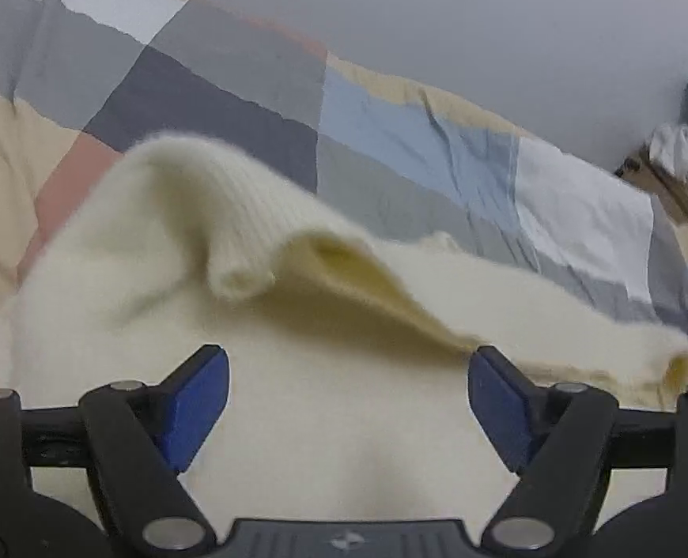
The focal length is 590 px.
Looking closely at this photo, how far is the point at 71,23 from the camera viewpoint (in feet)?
1.607

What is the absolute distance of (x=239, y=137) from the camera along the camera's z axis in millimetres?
498

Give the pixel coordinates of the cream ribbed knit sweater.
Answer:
(351, 309)

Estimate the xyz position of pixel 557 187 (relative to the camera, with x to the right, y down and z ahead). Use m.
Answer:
(0.224, -0.093, 0.581)

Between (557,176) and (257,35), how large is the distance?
38.7 cm

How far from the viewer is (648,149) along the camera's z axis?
47.53 inches

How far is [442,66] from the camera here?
1099 millimetres

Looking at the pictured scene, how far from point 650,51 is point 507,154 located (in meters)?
0.733

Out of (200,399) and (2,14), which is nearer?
(200,399)

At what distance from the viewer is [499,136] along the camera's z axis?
2.088ft

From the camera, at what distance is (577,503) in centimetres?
6.8

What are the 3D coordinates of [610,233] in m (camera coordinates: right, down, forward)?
(0.274, -0.043, 0.562)

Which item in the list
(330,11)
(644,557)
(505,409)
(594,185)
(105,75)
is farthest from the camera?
(330,11)

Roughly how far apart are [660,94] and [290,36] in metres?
0.890

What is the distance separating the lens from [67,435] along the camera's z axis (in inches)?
3.58

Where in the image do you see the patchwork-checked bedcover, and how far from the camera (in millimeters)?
[224,63], 576 millimeters

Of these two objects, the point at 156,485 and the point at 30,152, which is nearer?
the point at 156,485

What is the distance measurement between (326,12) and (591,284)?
768mm

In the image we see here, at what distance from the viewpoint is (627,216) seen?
0.585 metres
